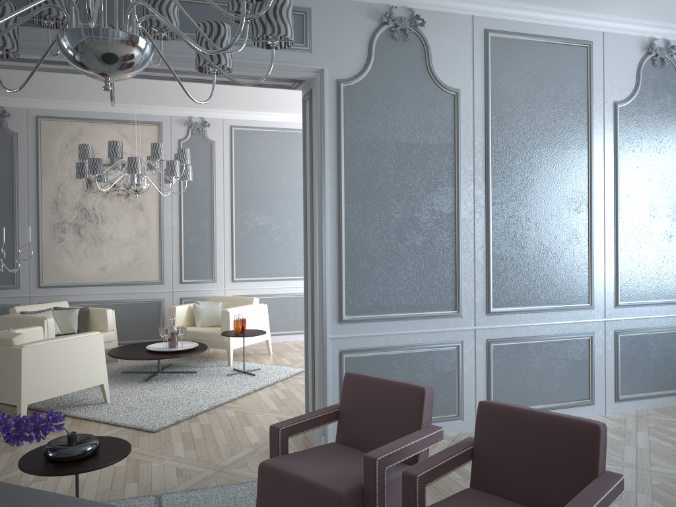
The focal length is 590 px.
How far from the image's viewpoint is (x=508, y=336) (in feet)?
12.6

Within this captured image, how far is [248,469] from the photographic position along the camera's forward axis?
316 centimetres

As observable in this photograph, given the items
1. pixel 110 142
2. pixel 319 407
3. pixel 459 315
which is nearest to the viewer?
pixel 319 407

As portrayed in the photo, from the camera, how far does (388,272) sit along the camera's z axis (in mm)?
3566

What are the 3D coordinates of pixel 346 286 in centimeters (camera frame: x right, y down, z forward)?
(5, 26, 348)

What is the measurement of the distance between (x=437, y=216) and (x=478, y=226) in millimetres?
303

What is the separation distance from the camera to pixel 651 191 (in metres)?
4.19

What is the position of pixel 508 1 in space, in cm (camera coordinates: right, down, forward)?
(109, -154, 373)

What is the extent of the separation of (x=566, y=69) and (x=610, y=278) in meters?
1.47

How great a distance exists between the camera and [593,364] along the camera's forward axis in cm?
402

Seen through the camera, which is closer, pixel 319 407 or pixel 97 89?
pixel 319 407

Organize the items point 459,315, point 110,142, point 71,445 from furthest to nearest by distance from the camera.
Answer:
point 110,142, point 459,315, point 71,445

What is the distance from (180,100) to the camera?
6274mm

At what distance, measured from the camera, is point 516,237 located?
3.84 meters

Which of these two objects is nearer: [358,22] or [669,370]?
[358,22]

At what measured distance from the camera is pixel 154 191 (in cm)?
662

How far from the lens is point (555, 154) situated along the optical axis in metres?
3.94

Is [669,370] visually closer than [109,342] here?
Yes

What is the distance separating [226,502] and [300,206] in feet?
15.4

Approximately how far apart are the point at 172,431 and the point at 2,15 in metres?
2.85

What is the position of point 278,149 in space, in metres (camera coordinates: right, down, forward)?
(-0.72, -1.13, 7.06)

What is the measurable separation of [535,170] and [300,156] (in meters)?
3.75

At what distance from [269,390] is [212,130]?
335cm
